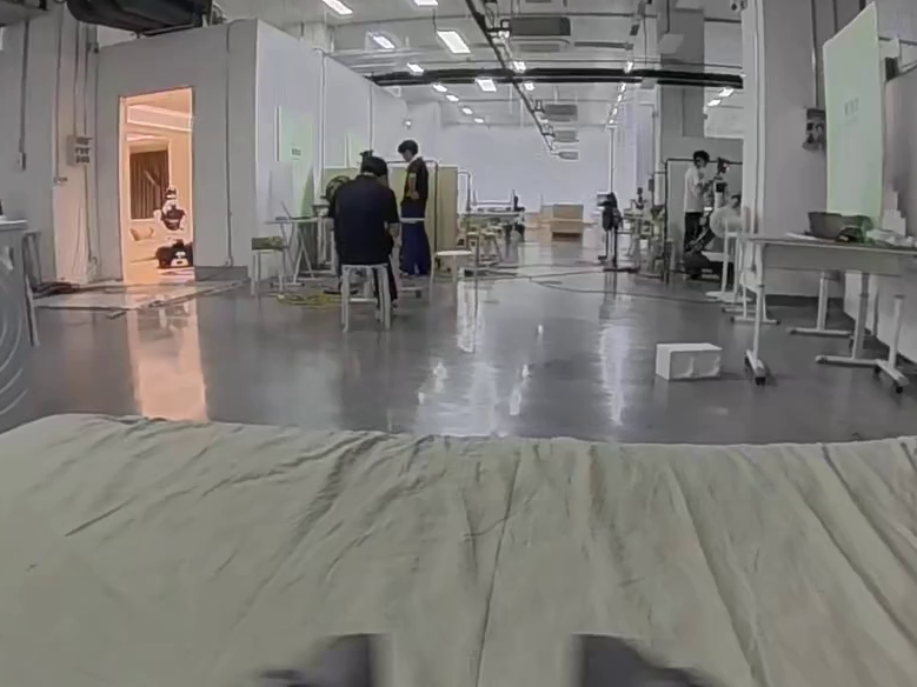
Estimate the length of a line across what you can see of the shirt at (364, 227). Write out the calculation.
Physical size ≈ 59.3 cm
Opposite edges: (364, 175), (364, 265)
Size in the image = 265 - 175 = 90 px
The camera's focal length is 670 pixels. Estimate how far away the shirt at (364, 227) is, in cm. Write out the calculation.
Depth = focal length × physical size / size in the image = 670 × 59.3 / 90 = 441.5 cm
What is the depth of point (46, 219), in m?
6.239
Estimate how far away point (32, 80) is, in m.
6.006
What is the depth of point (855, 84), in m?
3.556
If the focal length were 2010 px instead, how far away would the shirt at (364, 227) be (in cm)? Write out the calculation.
Depth = focal length × physical size / size in the image = 2010 × 59.3 / 90 = 1324.4 cm
